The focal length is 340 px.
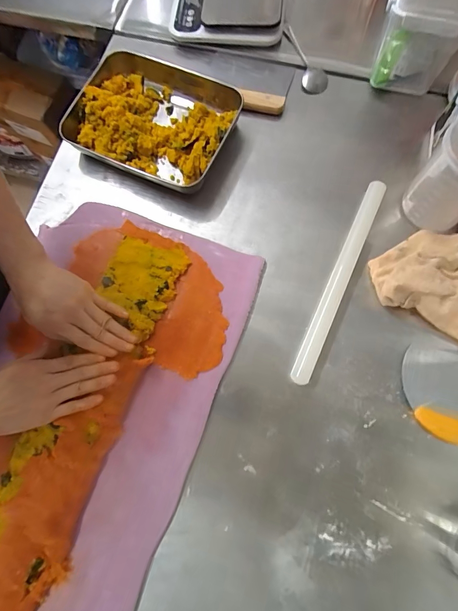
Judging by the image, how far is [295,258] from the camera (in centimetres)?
52.0

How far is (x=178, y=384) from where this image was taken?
0.477m

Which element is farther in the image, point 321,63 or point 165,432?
point 321,63

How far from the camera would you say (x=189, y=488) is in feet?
1.463

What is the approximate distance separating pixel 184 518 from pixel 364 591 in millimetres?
228

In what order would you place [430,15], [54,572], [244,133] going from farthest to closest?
[244,133], [430,15], [54,572]

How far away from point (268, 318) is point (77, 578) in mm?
405

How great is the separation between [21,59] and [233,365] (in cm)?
118.8

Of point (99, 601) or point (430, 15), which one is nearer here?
point (99, 601)

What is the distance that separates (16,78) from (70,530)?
3.975ft

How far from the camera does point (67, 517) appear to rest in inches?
16.53

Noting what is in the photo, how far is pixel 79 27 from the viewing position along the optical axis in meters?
0.677

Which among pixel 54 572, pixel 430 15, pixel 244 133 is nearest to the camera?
pixel 54 572

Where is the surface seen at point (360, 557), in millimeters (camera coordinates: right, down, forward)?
(160, 306, 419)

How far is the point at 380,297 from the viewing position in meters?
0.486

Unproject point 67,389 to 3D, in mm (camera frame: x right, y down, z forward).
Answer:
(-203, 106, 435)

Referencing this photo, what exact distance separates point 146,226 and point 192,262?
0.317ft

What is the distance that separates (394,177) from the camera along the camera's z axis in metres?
0.606

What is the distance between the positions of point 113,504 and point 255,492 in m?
0.184

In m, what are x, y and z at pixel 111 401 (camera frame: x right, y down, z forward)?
(-0.155, 0.127, 0.456)

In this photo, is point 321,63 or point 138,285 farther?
point 321,63

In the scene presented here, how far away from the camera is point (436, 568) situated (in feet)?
1.406

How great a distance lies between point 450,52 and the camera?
21.17 inches
